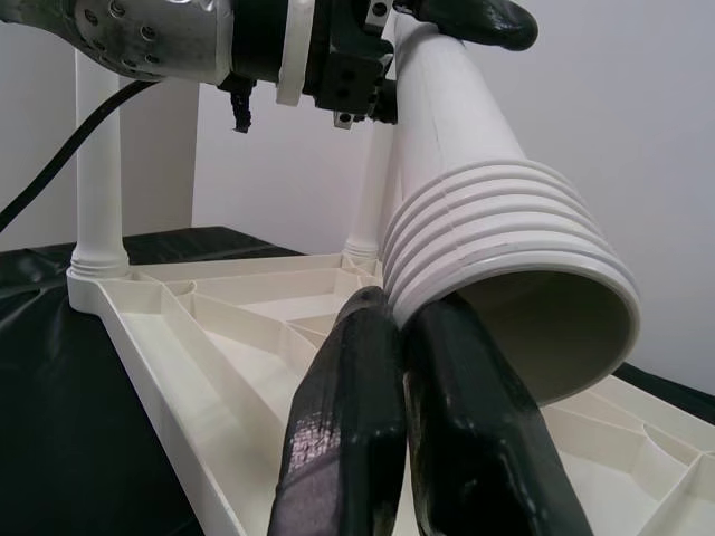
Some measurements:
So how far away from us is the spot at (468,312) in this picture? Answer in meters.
~0.068 meters.

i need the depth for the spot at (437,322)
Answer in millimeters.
~67 millimeters.

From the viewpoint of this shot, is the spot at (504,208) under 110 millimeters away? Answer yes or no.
Yes.

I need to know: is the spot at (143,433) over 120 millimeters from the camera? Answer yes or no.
Yes.

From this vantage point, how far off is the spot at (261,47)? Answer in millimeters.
~203 millimeters.

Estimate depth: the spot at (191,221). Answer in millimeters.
~874 millimeters.

